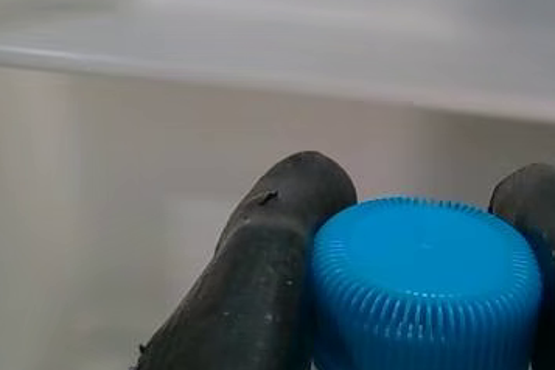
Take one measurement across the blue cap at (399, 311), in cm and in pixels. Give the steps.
True size ≈ 2.5 cm
Edges: (316, 311), (537, 311)
Size in the image = 537 − 316 = 221 px
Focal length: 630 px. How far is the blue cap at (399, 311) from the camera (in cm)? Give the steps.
Depth = focal length × true size ÷ size in the image = 630 × 2.5 ÷ 221 = 7.1 cm
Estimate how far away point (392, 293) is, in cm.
6.8
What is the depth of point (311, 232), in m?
0.079
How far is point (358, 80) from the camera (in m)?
0.256
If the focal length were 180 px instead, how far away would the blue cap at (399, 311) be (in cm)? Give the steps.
Depth = focal length × true size ÷ size in the image = 180 × 2.5 ÷ 221 = 2.0 cm
